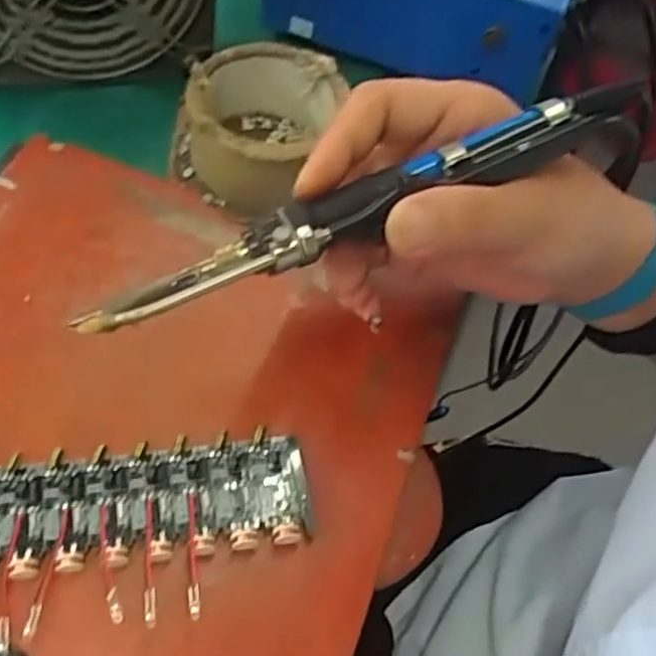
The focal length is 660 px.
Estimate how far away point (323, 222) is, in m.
0.214
